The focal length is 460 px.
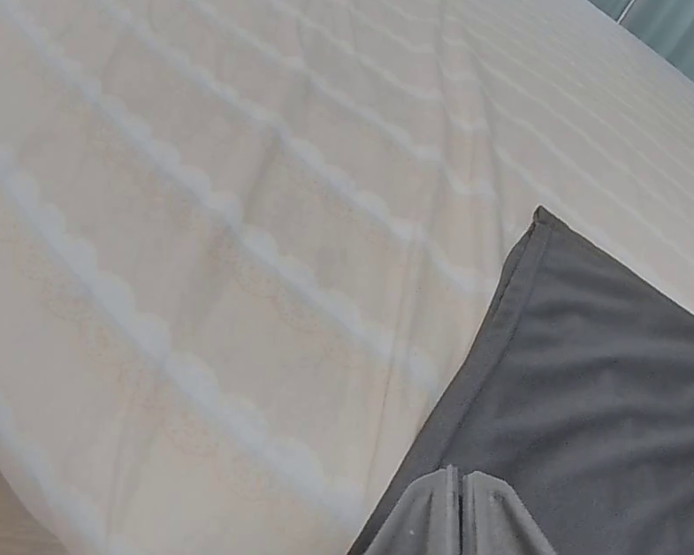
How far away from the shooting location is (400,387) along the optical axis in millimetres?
226

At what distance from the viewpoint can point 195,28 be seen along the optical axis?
1.184 ft

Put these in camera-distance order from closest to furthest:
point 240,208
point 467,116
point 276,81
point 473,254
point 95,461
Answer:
point 95,461 → point 240,208 → point 473,254 → point 276,81 → point 467,116

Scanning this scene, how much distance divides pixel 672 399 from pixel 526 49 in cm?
53.7

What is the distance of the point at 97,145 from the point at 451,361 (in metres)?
0.240

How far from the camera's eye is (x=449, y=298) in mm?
268

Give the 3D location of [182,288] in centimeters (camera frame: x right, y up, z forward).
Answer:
(-8.1, -0.6, 22.7)

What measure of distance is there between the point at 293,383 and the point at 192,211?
0.363 feet

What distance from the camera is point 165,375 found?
0.202m

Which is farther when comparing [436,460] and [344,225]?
[344,225]

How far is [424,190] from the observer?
0.318 meters

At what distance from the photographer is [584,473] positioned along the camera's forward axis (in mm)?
209

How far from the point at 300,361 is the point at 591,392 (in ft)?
0.552

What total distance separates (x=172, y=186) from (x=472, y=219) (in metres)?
0.196

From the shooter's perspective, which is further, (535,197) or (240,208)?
(535,197)

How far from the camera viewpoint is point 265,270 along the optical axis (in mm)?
246

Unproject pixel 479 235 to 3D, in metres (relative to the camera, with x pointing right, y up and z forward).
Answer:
(0.091, 0.029, 0.307)

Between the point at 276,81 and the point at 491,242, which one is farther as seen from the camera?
the point at 276,81

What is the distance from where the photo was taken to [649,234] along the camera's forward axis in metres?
0.381

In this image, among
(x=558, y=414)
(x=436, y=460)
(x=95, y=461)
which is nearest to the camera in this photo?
(x=95, y=461)

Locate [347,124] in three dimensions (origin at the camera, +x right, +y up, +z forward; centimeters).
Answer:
(-0.3, 11.5, 33.9)

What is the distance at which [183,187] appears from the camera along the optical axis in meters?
0.262

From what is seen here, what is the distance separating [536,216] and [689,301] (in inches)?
6.82
